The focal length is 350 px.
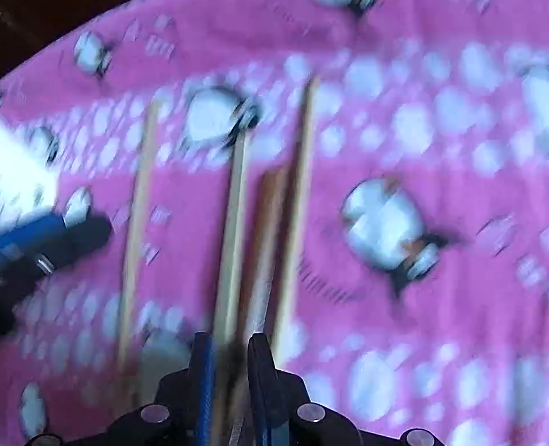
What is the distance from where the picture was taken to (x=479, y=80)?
14.0 cm

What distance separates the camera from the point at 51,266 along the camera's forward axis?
0.381 feet

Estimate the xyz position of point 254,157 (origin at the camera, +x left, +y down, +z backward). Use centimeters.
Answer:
(1.0, -3.3, -17.7)

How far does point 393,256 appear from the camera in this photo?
135 mm

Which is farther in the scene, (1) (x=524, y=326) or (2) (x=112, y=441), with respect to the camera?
(1) (x=524, y=326)

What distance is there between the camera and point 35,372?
6.84 inches

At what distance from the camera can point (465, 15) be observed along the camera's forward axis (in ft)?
0.450

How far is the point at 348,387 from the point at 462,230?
0.076 m

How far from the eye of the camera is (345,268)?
0.460 feet

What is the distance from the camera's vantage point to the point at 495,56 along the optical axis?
0.135 meters

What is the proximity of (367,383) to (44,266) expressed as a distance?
0.425ft

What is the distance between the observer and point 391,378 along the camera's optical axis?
0.380ft

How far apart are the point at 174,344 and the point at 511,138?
0.181 metres

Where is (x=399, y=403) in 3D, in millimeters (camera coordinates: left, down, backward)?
(-47, 63, -111)

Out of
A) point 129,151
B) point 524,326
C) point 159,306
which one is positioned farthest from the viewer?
point 129,151

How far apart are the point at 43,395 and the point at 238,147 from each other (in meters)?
0.190

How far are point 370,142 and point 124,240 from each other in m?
0.140

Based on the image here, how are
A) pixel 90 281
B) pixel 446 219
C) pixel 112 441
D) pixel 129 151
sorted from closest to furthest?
pixel 112 441
pixel 446 219
pixel 90 281
pixel 129 151

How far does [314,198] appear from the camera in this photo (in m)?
0.157

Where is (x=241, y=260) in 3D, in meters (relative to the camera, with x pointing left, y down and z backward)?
(0.015, 0.016, -0.156)

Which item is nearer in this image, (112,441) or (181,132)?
(112,441)

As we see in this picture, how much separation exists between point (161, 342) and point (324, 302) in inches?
3.07

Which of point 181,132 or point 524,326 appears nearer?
point 524,326
